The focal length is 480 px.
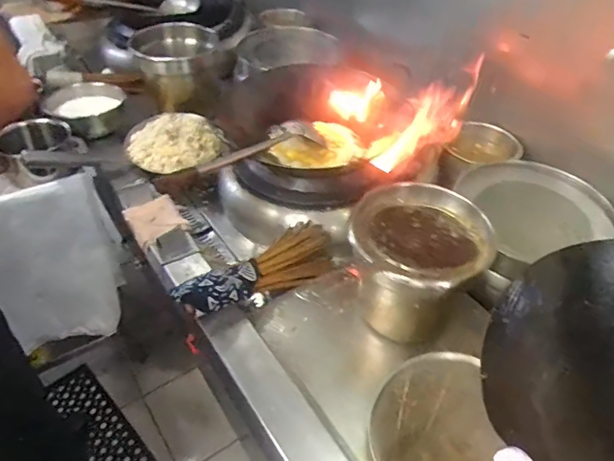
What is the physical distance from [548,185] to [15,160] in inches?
45.08

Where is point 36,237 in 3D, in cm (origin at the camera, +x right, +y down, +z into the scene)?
(-62.6, 1.6, 117.7)

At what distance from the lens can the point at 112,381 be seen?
161.3cm

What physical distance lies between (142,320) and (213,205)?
582mm

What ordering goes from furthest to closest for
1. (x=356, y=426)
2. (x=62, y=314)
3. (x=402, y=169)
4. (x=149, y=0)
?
(x=149, y=0), (x=62, y=314), (x=402, y=169), (x=356, y=426)

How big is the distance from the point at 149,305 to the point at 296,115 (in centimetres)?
74.2

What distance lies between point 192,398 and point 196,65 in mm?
1078

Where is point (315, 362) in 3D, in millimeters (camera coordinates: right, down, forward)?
(16, 235, 868)

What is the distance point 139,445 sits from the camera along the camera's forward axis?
5.193ft

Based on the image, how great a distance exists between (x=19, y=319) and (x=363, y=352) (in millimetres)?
949

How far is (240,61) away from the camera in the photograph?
157.6cm

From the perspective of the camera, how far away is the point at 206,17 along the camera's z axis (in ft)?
6.159

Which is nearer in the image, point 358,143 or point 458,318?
point 458,318

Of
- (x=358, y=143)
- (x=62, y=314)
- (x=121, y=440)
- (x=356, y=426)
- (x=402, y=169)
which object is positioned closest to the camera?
(x=356, y=426)

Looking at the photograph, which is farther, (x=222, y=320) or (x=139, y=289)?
(x=139, y=289)

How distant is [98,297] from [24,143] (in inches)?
17.71

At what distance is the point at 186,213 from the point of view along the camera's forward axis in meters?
1.140

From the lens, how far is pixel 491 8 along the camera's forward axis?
1.765 metres

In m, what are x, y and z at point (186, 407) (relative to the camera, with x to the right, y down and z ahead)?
(-0.406, 0.602, 1.682)

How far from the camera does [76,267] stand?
4.305 ft

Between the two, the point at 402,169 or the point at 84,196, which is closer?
the point at 402,169

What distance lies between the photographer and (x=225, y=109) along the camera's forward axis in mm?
1199

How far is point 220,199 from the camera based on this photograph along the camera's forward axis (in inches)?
45.91
